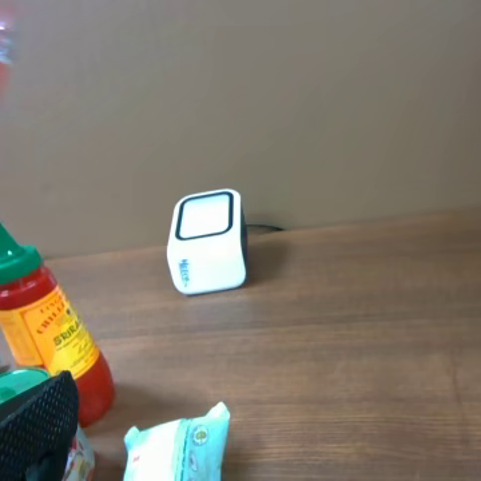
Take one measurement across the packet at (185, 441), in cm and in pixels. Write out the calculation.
Physical span ≈ 6.8 cm
Endpoints: (124, 441), (225, 441)
Apparent span = 225 - 124 = 101 px
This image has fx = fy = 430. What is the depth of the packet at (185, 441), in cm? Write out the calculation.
Depth = focal length · physical span / apparent span = 430 · 6.8 / 101 = 29.0 cm
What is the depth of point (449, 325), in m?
0.389
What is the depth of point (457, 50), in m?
0.507
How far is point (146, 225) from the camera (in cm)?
66.5
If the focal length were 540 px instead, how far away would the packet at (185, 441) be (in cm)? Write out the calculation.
Depth = focal length · physical span / apparent span = 540 · 6.8 / 101 = 36.4 cm
